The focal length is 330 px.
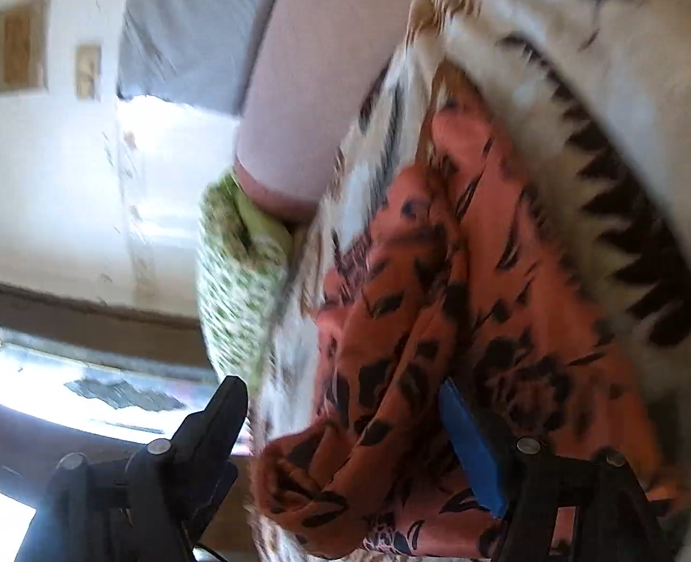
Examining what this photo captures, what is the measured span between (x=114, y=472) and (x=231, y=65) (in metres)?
0.70

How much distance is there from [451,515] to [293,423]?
1.433 ft

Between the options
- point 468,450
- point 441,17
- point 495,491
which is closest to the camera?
point 495,491

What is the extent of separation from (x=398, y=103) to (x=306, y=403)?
1.443 ft

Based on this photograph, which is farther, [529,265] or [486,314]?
[486,314]

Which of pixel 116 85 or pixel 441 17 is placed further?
pixel 116 85

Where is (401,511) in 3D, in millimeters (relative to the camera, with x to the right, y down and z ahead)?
(36, 144, 166)

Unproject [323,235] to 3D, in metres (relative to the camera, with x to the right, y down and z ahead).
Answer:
(-0.038, -0.077, 0.550)

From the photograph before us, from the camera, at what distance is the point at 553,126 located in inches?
5.85

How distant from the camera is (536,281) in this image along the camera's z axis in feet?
0.38

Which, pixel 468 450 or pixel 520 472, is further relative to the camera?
pixel 468 450

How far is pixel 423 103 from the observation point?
0.29m

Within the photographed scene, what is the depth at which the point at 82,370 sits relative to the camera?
1.03 meters

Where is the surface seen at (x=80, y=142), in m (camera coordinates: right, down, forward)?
(-0.845, -0.456, 0.720)

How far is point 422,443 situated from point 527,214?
0.14 meters

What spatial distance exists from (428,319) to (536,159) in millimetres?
118

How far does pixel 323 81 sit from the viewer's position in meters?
0.46

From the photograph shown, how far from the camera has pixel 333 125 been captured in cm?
51.4

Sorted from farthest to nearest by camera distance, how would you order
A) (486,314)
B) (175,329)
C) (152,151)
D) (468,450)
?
1. (175,329)
2. (152,151)
3. (486,314)
4. (468,450)

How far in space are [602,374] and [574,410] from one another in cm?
1.6

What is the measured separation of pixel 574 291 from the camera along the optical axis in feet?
0.32

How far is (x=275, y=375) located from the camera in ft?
2.30

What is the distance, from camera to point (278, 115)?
0.53 m
